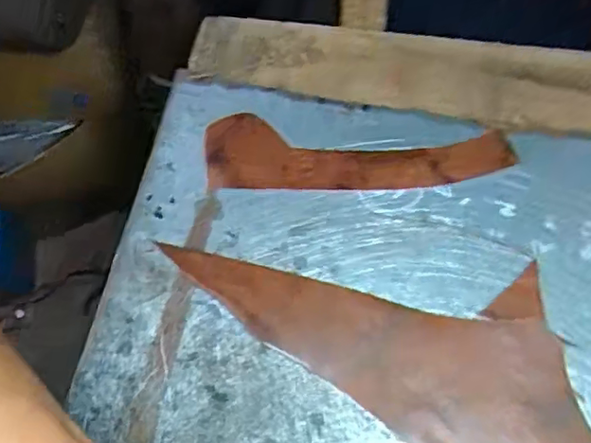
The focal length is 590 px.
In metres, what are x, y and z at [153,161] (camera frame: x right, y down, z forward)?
(-0.109, -0.046, 0.456)

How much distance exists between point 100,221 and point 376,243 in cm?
118.3

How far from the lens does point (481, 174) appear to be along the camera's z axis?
44.3 centimetres

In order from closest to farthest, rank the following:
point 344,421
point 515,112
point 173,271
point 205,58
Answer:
point 344,421 < point 173,271 < point 515,112 < point 205,58

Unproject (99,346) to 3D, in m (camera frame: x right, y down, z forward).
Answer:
(-0.129, 0.083, 0.392)

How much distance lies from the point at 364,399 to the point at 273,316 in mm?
80

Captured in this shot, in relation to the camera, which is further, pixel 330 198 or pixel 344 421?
pixel 330 198

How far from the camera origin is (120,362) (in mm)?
389

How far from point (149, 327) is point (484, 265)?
0.234m

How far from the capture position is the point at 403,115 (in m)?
0.466

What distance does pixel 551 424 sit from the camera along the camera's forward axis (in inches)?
14.28

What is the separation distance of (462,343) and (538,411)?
6.0 cm

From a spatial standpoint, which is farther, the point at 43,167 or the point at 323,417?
the point at 43,167

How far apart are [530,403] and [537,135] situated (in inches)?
8.12

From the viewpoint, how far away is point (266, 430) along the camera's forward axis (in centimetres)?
37.1

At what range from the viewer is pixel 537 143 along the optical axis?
17.97 inches

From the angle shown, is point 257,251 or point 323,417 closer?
point 323,417

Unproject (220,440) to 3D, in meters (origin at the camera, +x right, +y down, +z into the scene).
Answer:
(-0.047, 0.136, 0.369)

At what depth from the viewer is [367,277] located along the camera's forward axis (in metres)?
0.412

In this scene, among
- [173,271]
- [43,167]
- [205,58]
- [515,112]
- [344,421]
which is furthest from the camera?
[43,167]

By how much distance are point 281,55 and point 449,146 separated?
0.162m

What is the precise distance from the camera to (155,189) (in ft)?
1.455

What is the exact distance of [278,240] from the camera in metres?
0.426
